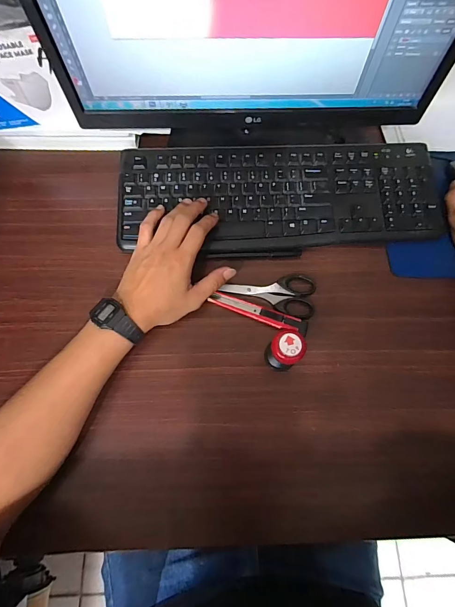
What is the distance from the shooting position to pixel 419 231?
17.41 inches

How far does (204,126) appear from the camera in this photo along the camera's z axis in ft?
1.631

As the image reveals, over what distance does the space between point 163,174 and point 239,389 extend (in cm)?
30.5

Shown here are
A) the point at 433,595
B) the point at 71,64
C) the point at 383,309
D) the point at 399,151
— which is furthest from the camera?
the point at 433,595

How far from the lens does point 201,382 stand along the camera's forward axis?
1.328ft

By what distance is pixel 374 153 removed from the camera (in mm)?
460

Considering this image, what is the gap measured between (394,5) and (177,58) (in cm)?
21.7

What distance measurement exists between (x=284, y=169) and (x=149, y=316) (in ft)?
0.896

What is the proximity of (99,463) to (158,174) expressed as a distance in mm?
366

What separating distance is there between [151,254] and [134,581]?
44.9cm

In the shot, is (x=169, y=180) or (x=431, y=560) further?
(x=431, y=560)

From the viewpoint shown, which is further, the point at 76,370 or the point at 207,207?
the point at 207,207

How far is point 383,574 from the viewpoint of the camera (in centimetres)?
103.4

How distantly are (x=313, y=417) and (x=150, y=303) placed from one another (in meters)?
0.236

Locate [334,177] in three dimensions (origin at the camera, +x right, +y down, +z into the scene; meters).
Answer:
(0.150, -0.177, 0.451)

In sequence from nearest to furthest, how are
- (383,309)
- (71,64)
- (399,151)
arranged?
1. (71,64)
2. (383,309)
3. (399,151)

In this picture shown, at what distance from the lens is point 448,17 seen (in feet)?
1.011

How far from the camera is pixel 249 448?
404 millimetres

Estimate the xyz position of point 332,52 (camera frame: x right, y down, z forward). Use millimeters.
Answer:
(113, -269, 342)

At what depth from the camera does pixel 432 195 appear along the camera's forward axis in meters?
0.446

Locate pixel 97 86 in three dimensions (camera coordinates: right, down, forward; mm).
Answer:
(-147, -246, 369)

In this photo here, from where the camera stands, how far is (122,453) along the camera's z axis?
0.383 m

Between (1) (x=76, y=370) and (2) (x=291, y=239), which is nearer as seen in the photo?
(1) (x=76, y=370)
